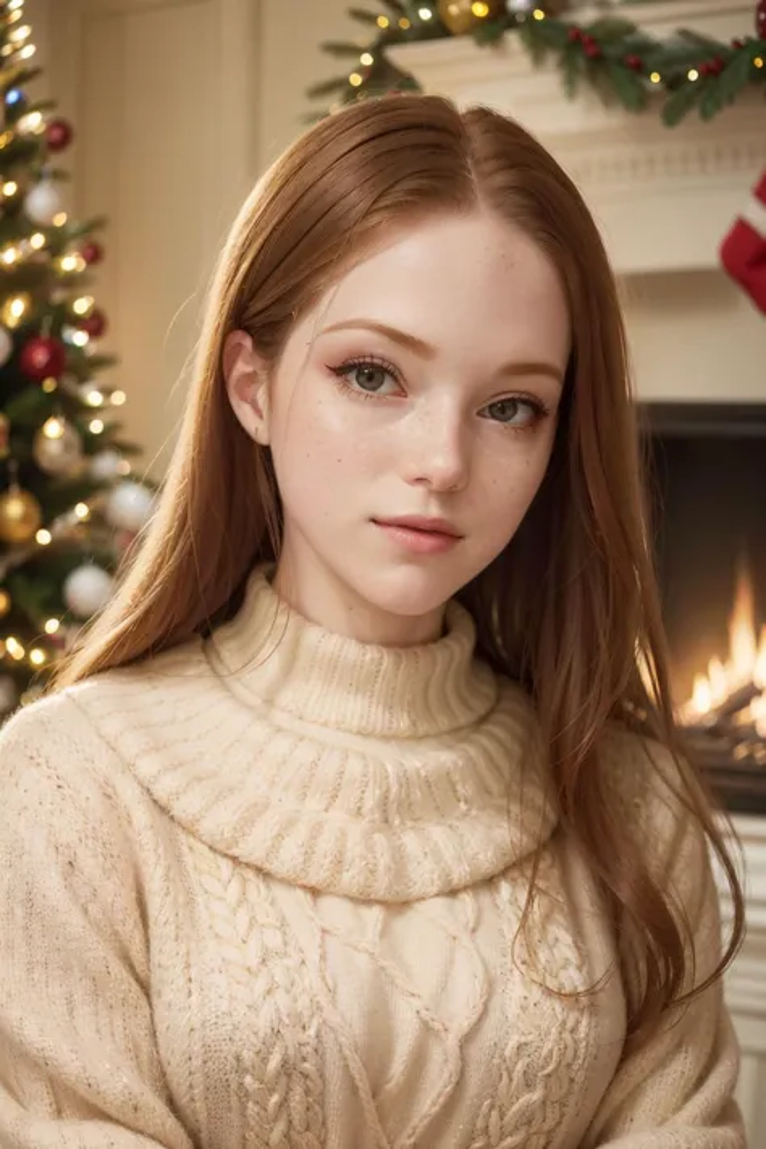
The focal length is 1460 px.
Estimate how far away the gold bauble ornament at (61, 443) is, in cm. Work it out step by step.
Opposite edges: (58, 416), (58, 476)
Actual size ≈ 9.9 cm
Size in the image = 476 - 416 = 60 px
Depth = focal length × actual size / size in the image = 1460 × 9.9 / 60 = 240.9 cm
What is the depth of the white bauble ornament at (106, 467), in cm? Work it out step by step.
Opposite edges: (90, 466), (122, 466)
Actual size ≈ 5.7 cm
Size in the image = 122 - 90 = 32 px
Depth = focal length × actual size / size in the image = 1460 × 5.7 / 32 = 260.1 cm
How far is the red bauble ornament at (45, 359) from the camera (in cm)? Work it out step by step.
Opposite edges: (40, 336), (40, 382)
Actual size ≈ 7.4 cm
Size in the image = 382 - 336 = 46 px
Depth = focal length × actual size / size in the image = 1460 × 7.4 / 46 = 234.9 cm
